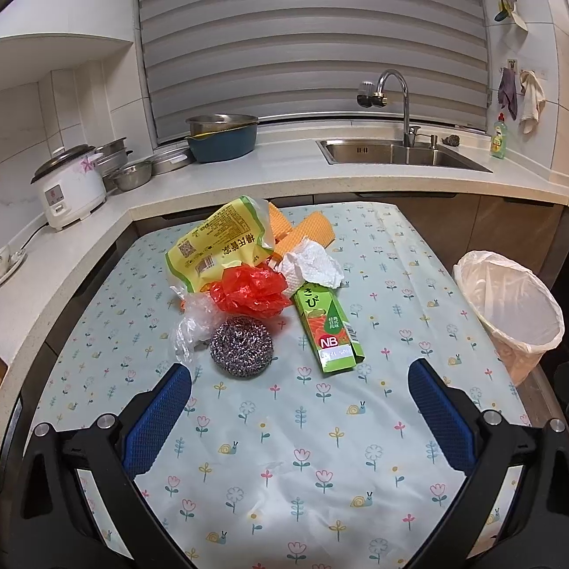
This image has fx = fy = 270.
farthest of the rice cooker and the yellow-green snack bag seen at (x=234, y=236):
The rice cooker
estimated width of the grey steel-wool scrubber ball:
3 inches
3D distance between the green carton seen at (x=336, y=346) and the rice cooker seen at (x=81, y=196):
33 inches
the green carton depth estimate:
11 inches
